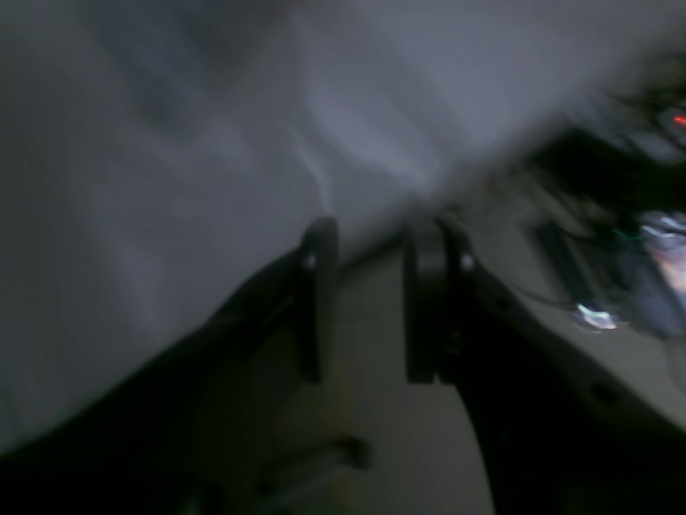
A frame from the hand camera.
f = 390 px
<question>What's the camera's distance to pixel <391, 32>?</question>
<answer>roughly 13.9cm</answer>
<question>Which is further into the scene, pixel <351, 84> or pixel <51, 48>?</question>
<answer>pixel <51, 48></answer>
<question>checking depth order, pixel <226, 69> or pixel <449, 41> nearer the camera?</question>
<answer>pixel <449, 41></answer>
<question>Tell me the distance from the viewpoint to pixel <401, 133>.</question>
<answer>roughly 14.3cm</answer>
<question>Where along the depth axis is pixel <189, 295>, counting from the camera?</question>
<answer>roughly 21.5cm</answer>
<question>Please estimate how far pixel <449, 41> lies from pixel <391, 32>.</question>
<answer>roughly 2.2cm</answer>
